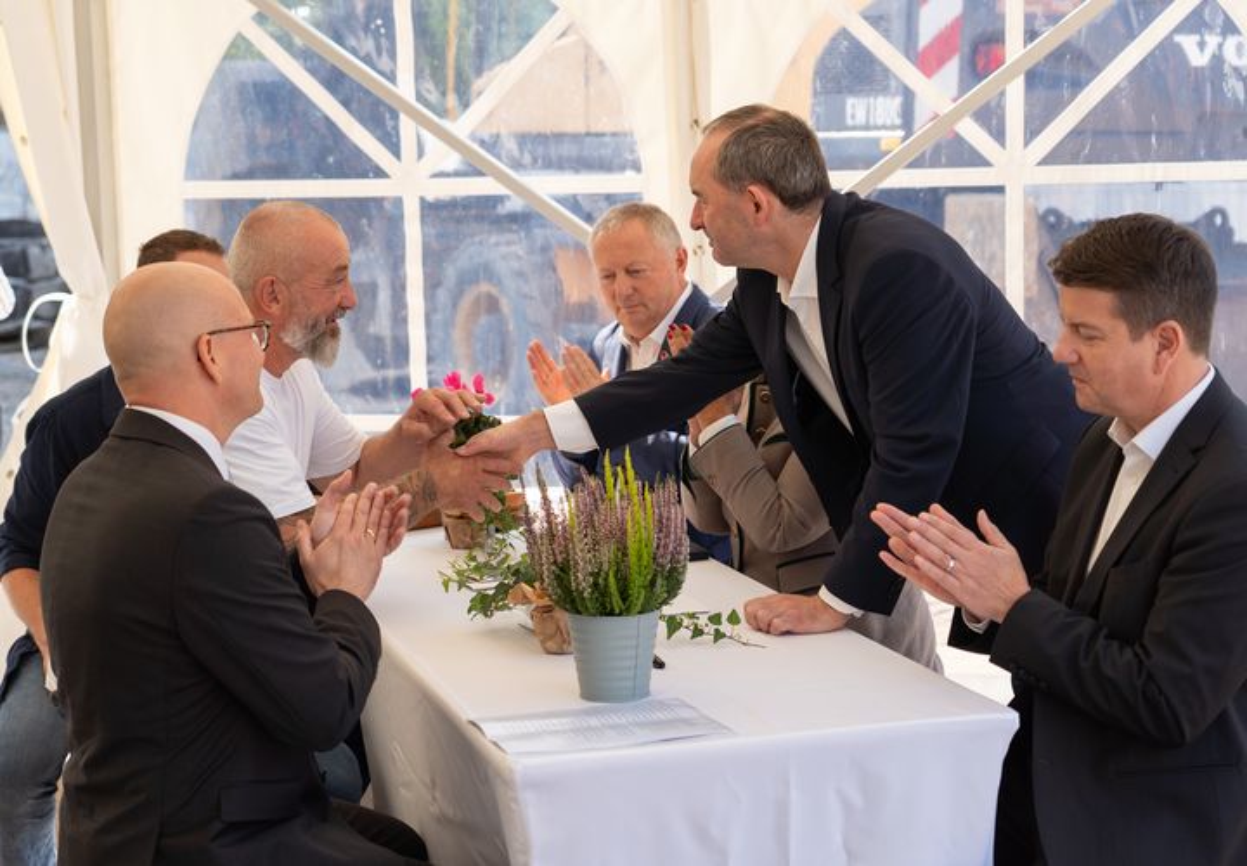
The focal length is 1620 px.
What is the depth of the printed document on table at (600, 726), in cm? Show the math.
Edge pixels: (487, 739), (709, 716)
Actual span ≈ 30.2 cm
Apparent span = √((709 − 487)² + (739 − 716)²) = 223 px
Depth = focal length × actual span / apparent span = 1620 × 30.2 / 223 = 219.4 cm
